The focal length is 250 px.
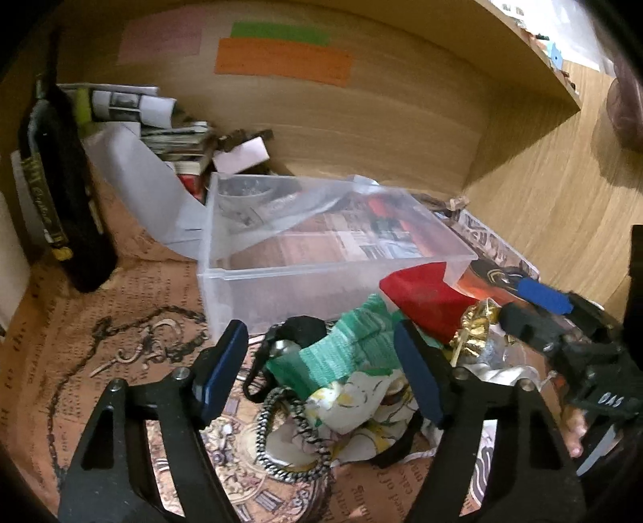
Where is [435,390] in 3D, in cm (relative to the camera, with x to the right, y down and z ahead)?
(3.7, 4.3, 6.6)

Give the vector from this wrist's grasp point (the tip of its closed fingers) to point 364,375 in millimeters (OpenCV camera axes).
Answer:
(21, 21, -22)

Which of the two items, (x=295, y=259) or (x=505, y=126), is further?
(x=505, y=126)

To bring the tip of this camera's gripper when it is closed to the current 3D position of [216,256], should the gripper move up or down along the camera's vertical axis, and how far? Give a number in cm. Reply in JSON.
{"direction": "up", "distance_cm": 3.8}

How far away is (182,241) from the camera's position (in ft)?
0.821

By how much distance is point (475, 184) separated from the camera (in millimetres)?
442

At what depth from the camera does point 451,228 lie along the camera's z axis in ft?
1.429

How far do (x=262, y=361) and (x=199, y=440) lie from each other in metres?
0.095

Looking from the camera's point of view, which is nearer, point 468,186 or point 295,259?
point 295,259

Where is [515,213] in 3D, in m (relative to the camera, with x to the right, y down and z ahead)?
(0.361, -0.087, 0.350)

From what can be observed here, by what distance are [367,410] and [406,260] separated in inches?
4.76

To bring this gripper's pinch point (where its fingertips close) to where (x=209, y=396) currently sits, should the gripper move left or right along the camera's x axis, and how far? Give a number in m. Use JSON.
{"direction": "left", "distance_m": 0.036}

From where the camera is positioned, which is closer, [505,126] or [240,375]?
[240,375]

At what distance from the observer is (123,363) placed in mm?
133

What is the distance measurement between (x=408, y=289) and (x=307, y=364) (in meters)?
0.091

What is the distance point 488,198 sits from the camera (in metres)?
0.412

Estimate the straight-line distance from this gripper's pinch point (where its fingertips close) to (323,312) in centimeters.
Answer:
6.6

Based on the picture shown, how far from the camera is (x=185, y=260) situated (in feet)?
0.748

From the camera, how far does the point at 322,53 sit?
0.275 m

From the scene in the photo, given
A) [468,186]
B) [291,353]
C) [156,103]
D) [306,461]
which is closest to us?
[306,461]

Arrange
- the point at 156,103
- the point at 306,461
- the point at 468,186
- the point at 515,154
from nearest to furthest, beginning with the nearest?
the point at 306,461, the point at 156,103, the point at 515,154, the point at 468,186

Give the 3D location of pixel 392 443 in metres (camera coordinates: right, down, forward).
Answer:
(0.044, 0.114, 0.118)

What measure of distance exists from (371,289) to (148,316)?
0.196 meters

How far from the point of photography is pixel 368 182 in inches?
16.97

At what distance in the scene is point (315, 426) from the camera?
10.0cm

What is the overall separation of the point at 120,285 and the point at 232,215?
0.543ft

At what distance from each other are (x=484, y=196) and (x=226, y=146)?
484 mm
